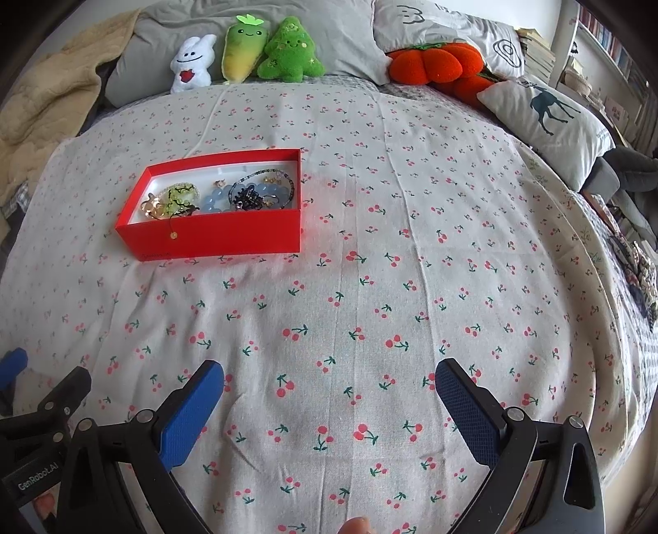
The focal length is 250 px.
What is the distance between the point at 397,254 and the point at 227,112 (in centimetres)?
37.1

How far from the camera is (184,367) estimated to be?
6.59 inches

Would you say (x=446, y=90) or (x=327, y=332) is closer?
(x=327, y=332)

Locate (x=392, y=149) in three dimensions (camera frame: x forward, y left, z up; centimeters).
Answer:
(34.3, -9.6, 21.7)

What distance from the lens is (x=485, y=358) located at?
0.190 meters

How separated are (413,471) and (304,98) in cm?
51.5

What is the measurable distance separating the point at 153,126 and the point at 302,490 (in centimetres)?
56.2

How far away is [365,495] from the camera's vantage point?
4.92 inches

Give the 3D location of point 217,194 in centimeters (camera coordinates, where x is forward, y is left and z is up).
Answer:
(20.7, 10.5, 8.8)

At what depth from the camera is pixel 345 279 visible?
215mm

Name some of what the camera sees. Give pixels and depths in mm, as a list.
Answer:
- jewelry (222, 197): 206 mm
- red box (214, 234): 196 mm
- cherry-print bedspread (370, 288): 213 mm

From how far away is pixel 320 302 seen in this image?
203 mm

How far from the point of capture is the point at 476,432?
65 mm

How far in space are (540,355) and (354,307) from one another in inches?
8.04

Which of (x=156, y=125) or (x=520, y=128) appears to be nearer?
(x=156, y=125)

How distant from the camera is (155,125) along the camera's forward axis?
31.0 cm

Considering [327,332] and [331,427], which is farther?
[327,332]

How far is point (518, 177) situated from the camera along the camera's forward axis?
34.9 cm
